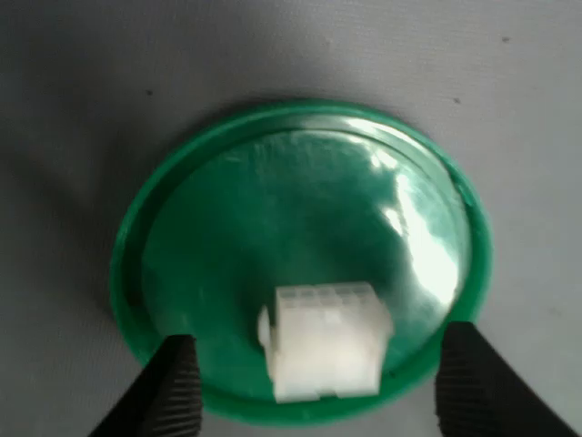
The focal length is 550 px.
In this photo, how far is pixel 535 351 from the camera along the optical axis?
0.15 meters

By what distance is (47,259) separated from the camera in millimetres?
126

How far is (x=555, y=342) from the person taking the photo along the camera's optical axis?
15.5 centimetres

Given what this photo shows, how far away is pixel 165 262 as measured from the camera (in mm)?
127

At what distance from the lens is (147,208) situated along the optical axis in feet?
0.40

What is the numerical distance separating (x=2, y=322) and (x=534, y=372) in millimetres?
117

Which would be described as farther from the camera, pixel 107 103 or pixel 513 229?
pixel 513 229

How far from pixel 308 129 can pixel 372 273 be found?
0.133ft

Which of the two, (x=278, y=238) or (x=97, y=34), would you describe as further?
(x=278, y=238)

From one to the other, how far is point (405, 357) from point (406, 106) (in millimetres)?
69

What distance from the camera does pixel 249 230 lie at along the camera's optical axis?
4.96 inches

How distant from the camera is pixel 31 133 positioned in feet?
0.37

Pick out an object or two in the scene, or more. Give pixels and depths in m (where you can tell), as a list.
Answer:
- white terminal (326,340)
- green lid (228,219): 0.124 m

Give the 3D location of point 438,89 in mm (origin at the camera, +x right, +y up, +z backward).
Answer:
(31, 27, -117)

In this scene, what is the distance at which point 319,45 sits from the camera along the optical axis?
110 millimetres

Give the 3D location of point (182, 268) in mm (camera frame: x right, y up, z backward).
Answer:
(-26, -11, -128)
